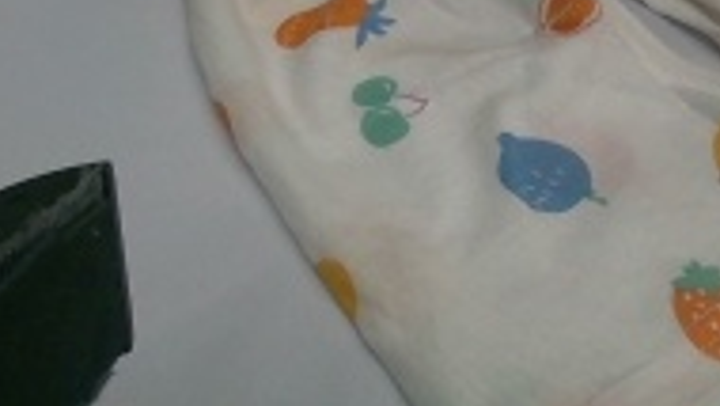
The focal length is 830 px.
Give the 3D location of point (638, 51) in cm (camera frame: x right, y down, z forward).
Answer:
(9.2, -5.0, 26.0)

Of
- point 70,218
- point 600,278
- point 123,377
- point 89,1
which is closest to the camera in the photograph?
point 70,218

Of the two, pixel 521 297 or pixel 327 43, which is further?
pixel 327 43

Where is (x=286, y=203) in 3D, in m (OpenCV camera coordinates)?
(-0.018, 0.000, 0.216)

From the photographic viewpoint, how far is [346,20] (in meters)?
0.270

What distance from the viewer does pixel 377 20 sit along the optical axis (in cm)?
27.2

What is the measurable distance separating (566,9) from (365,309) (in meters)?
0.132

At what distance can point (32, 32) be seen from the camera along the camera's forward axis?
26.5 cm

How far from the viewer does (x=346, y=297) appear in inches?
7.72

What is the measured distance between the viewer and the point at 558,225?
0.704 feet

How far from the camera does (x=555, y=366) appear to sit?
0.184 m

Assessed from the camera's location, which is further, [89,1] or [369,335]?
[89,1]

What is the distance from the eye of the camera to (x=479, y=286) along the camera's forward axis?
0.200 metres

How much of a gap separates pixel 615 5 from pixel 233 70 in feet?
0.419

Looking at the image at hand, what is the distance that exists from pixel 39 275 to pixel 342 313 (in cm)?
12.8

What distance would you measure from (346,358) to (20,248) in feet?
0.406

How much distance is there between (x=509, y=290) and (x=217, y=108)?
101 millimetres

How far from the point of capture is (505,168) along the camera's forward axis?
0.227 meters

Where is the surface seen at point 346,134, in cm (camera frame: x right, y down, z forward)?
(-0.3, -2.0, 23.5)

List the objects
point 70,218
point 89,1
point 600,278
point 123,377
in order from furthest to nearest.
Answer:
point 89,1
point 600,278
point 123,377
point 70,218

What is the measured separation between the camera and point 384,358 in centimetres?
18.6

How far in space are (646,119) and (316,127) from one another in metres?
0.100

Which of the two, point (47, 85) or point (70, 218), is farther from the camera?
point (47, 85)
